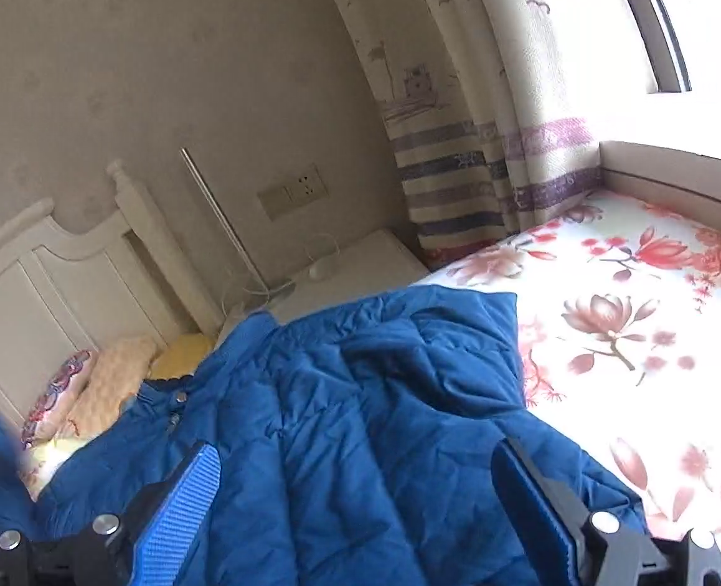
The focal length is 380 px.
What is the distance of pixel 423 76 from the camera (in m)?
0.646

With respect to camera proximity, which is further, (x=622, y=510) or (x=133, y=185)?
(x=133, y=185)

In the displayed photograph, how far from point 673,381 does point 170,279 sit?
108.9 cm

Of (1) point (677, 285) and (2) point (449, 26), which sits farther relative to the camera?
(2) point (449, 26)

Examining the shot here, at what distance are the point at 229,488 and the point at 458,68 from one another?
58.8 centimetres

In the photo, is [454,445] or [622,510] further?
[454,445]

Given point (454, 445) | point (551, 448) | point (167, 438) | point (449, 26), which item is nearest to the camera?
point (551, 448)

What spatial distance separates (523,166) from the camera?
1.230 feet

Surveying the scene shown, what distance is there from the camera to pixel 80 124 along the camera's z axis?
31.71 inches

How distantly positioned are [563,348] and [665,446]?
9.7cm

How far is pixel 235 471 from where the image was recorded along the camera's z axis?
7.97 inches

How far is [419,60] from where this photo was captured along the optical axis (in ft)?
2.066

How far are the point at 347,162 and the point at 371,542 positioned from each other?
38.89 inches

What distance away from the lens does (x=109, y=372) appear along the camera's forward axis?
84.9 cm

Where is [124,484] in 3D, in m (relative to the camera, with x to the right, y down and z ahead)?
(-0.209, 0.161, 0.260)

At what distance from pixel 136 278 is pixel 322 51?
0.809 metres

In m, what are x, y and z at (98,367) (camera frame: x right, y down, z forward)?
(-0.734, 0.185, 0.879)

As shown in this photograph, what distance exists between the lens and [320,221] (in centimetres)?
105.4

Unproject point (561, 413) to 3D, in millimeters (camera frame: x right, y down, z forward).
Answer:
(108, 61, 178)

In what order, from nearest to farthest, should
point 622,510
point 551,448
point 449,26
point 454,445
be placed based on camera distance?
1. point 622,510
2. point 551,448
3. point 454,445
4. point 449,26

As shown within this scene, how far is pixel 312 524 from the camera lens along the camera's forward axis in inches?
6.19

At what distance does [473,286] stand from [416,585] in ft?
0.843

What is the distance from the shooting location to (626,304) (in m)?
0.218
